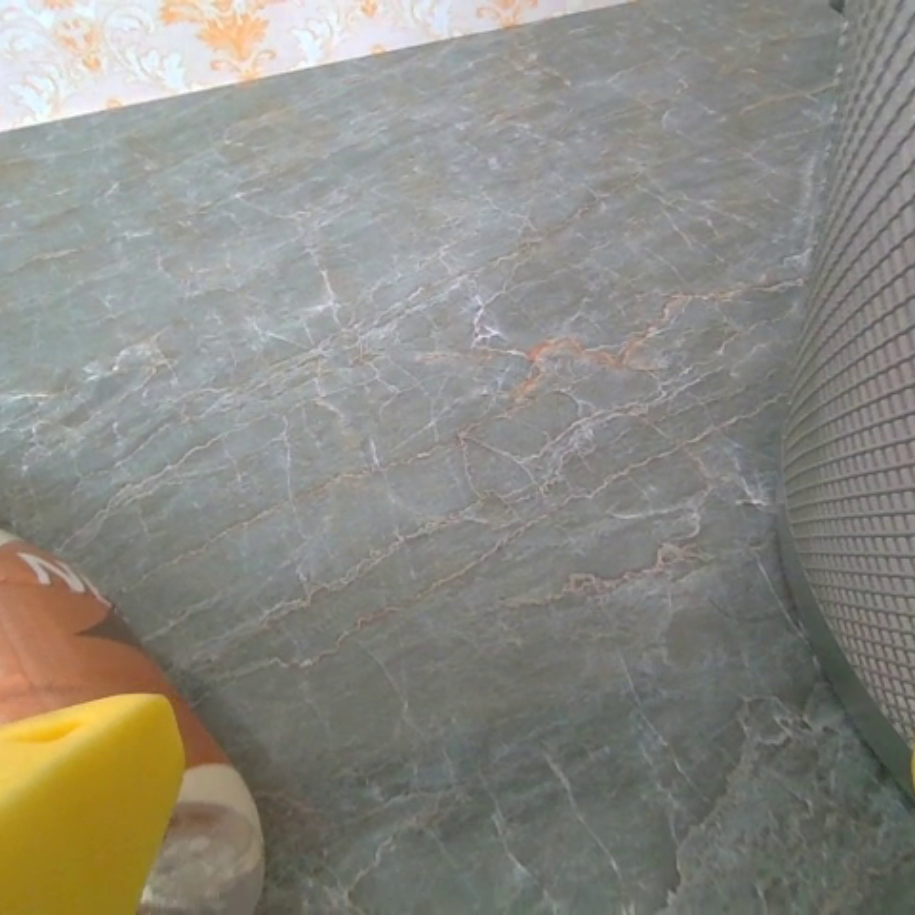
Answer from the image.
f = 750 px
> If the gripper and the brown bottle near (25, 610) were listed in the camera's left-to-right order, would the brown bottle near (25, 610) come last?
no
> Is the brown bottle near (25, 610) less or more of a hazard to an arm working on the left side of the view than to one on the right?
more
